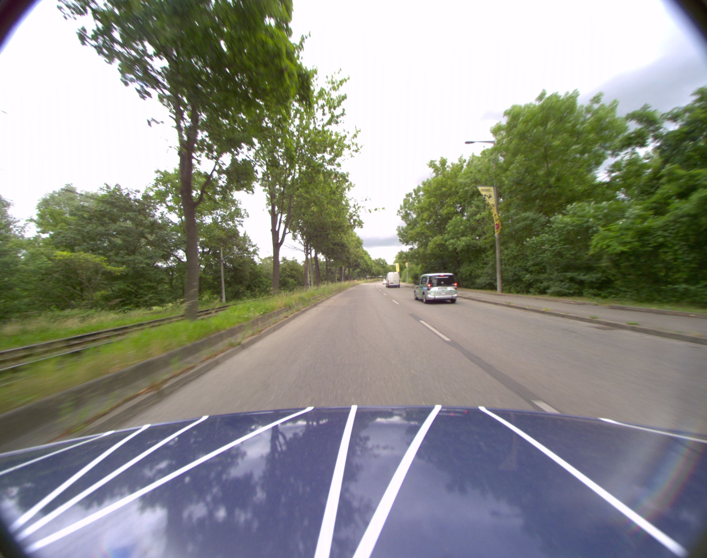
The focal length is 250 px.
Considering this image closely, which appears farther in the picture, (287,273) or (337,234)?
(287,273)

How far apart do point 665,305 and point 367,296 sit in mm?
16494

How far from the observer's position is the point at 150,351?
4.48 metres

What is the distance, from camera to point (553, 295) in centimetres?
1352

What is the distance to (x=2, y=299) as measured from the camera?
40.6 feet

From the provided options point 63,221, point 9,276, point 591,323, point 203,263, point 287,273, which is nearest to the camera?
point 591,323

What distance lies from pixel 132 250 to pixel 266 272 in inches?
837

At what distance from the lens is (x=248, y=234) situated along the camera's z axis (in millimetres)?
41738

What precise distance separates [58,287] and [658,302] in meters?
35.7

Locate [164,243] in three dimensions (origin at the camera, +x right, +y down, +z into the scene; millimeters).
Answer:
(-20228, -4084, 26384)

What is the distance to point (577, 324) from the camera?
7715 millimetres

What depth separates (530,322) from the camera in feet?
27.7

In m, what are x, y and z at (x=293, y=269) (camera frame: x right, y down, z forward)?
(-15.96, -3.10, 64.05)

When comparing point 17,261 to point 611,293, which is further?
point 17,261

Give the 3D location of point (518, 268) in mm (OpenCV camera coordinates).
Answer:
(10894, -886, 16507)

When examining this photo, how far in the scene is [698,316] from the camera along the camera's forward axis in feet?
23.1

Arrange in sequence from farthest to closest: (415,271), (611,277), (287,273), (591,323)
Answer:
(287,273) → (415,271) → (611,277) → (591,323)

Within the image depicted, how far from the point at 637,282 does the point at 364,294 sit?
56.9ft

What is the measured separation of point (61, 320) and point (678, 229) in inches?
1137

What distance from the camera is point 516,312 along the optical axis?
10468 millimetres

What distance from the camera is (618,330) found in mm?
6788

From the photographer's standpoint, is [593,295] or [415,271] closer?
[593,295]

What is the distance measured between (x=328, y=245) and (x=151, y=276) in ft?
51.0
